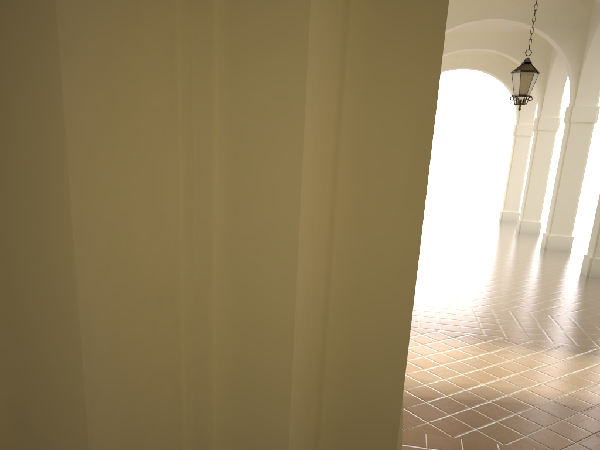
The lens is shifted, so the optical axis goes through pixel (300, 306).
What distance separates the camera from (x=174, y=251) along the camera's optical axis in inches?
63.0

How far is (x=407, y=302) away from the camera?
2.77m

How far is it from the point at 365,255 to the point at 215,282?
3.64 ft

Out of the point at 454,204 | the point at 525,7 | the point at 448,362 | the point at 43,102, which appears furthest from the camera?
the point at 454,204

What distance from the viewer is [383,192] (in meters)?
2.64

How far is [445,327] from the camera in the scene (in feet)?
24.5

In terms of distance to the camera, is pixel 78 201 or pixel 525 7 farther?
pixel 525 7

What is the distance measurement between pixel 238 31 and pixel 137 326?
0.99 metres

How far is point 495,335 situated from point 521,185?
17.1 metres

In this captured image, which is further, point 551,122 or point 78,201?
point 551,122

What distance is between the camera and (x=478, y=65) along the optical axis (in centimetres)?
2106

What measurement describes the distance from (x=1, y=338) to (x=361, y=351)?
1999mm

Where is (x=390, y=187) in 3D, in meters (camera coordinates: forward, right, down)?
(2.63, 0.46, -0.61)

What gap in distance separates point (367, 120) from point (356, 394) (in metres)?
1.49

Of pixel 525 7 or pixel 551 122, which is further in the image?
pixel 551 122

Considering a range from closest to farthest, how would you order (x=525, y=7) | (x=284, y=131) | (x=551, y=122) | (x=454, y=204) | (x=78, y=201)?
(x=78, y=201)
(x=284, y=131)
(x=525, y=7)
(x=551, y=122)
(x=454, y=204)

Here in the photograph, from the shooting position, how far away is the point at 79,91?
42.0 inches

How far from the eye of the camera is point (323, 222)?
2.29 metres

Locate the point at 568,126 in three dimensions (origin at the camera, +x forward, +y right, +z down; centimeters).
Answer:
(1429, 748, -501)

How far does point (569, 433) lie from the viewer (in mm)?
4652

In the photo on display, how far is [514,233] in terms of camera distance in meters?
18.5

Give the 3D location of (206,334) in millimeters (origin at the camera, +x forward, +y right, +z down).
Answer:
(1843, -336, 101)

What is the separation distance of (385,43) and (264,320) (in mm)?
1532
